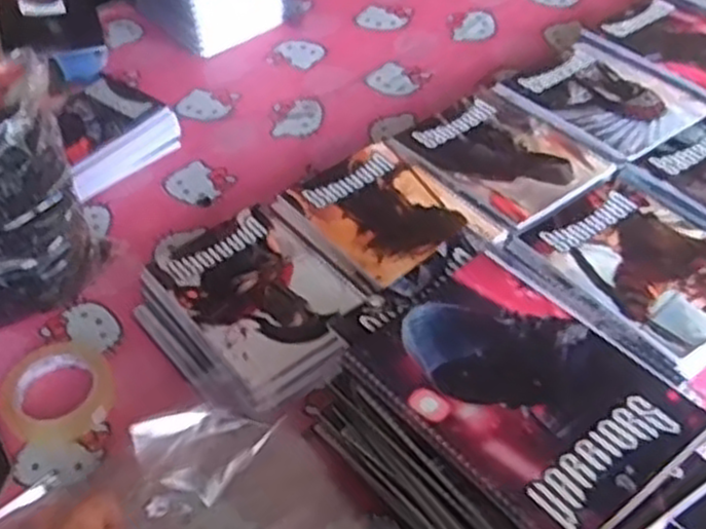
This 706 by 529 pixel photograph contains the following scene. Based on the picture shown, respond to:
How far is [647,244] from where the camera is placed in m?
0.834

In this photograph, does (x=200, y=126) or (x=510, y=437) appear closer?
(x=510, y=437)

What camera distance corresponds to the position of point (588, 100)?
1.012 meters

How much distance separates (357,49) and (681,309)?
646 mm

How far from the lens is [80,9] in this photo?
1194mm

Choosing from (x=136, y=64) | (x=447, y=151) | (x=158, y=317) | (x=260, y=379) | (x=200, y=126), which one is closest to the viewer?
(x=260, y=379)

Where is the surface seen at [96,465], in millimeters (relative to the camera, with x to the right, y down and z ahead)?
(-237, 186, 720)

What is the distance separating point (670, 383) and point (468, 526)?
6.57 inches

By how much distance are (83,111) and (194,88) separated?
0.596 ft

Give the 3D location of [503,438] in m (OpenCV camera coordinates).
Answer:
(0.096, 0.112, 0.524)

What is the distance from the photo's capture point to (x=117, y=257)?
0.902 meters

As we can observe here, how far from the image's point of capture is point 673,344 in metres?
0.743

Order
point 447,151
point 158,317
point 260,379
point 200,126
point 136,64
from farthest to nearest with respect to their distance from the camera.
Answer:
point 136,64 → point 200,126 → point 447,151 → point 158,317 → point 260,379

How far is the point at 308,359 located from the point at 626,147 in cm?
45.8

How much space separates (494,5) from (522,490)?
3.157ft

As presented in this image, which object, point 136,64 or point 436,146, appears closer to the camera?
point 436,146

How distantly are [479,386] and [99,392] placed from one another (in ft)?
1.298

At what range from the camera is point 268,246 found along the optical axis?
0.840 metres

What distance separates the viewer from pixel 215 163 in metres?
1.026

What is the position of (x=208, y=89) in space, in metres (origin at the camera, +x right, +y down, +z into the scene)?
(-0.211, -0.253, 1.154)

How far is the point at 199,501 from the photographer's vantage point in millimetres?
669

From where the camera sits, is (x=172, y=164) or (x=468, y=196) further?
(x=172, y=164)

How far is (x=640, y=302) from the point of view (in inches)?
30.56
